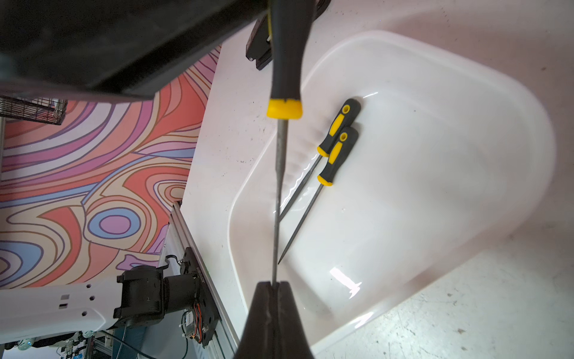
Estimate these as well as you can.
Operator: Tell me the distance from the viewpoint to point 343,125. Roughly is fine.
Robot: 21 cm or so.
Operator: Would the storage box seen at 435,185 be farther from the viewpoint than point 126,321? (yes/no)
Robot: no
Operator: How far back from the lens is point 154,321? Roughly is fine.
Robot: 36 cm.
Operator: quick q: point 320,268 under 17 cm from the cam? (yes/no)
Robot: no
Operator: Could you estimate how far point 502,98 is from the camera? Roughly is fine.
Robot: Somewhere near 9 cm.
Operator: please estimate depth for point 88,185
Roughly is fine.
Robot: It's 53 cm away.
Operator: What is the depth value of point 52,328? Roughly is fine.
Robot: Maybe 27 cm.
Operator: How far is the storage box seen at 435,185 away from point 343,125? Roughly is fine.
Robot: Approximately 10 cm.
